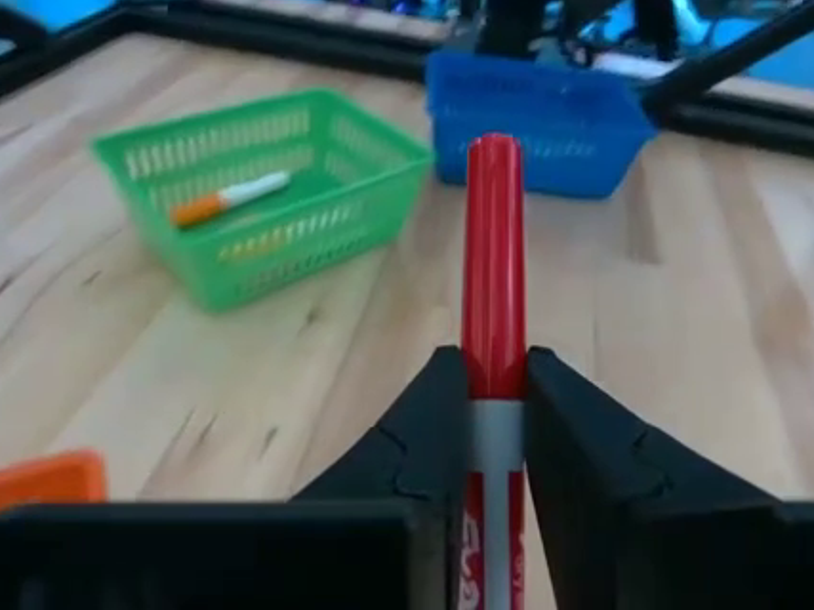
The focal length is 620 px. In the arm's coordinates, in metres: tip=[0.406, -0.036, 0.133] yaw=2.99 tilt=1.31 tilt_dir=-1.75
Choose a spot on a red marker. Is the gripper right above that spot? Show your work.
Red marker: at (492, 267)
Where the gripper would land: (497, 380)
Error right in the image ≈ -0.003 m
Error up in the image ≈ 0.007 m
Image right, in the arm's axes = (cos(yaw), sin(yaw)) = (cos(2.99), sin(2.99)) = (-0.989, 0.151)
Image up, in the arm's axes = (-sin(yaw), cos(yaw)) = (-0.151, -0.989)
Move = error right · image right + error up · image up = -0.003 · (-0.989, 0.151) + 0.007 · (-0.151, -0.989) = (0.002, -0.007) m
Target = tip + move = (0.406, -0.036) + (0.002, -0.007) = (0.408, -0.043) m
Length of the move = √(0.002² + (-0.007)²) = 0.007 m
Lined up (within 0.02 m)? 0.007 < 0.02, so yes
